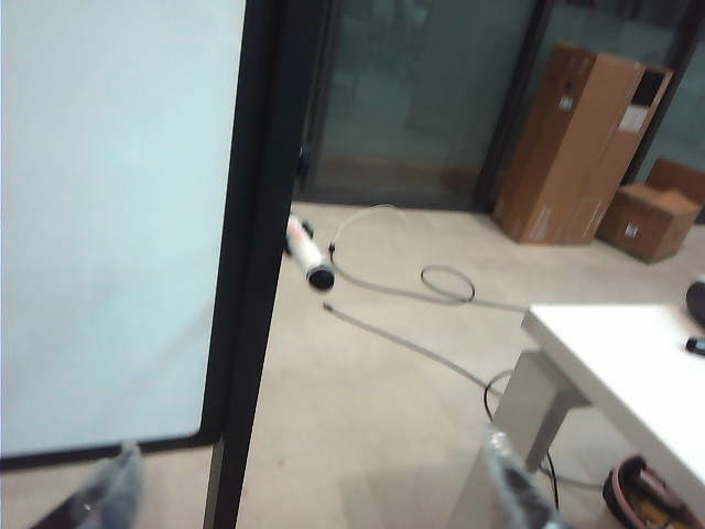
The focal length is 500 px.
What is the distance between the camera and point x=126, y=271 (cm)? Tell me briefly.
I'd estimate 30.0 cm.
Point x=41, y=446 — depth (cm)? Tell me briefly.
It's about 33.3 cm away.
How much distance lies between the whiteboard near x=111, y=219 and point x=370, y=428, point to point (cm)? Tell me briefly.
Just about 120.5 cm.
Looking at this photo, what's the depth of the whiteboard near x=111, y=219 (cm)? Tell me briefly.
Its depth is about 28.3 cm.
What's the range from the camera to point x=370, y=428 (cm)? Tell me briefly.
137.6 cm.
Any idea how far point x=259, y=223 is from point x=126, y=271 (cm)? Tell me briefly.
Somewhere around 8.4 cm.
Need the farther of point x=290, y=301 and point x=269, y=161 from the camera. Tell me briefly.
That would be point x=290, y=301.
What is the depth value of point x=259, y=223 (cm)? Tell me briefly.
I'd estimate 30.0 cm.
